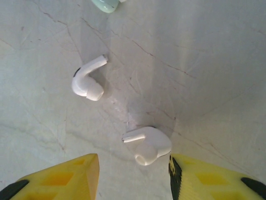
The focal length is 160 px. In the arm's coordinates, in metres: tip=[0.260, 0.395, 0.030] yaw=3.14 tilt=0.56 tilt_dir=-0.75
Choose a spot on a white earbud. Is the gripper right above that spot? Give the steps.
White earbud: at (149, 146)
Spot straight below the gripper: (144, 151)
Offset right in the image ~ 0.009 m
Offset up in the image ~ 0.010 m
Image right, in the arm's axes = (cos(yaw), sin(yaw)) = (cos(3.14), sin(3.14)) = (-1.000, 0.002)
Image up, in the arm's axes = (-sin(yaw), cos(yaw)) = (-0.002, -1.000)
Move = offset right * image right + offset up * image up = 0.009 * (-1.000, 0.002) + 0.010 * (-0.002, -1.000) = (-0.009, -0.010) m
New position = tip + move = (0.260, 0.395) + (-0.009, -0.010) = (0.251, 0.385) m
Length of the move = sqrt((-0.009)**2 + (-0.010)**2) = 0.013 m
Lined up (within 0.02 m)? 0.013 < 0.02, so yes
